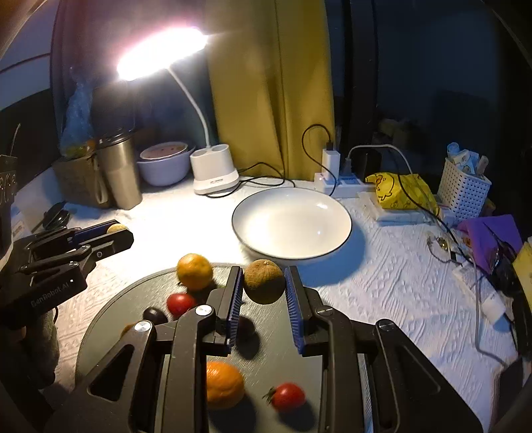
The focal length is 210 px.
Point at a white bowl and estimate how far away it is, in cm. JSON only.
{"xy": [292, 222], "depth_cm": 32.8}
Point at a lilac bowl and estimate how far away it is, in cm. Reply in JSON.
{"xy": [165, 165], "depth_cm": 39.8}
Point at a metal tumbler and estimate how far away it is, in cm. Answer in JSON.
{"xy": [119, 173], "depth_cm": 32.6}
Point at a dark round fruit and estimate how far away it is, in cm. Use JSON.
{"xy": [154, 315], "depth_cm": 17.2}
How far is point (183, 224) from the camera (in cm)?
33.8
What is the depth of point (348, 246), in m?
0.283
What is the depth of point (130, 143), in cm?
32.3
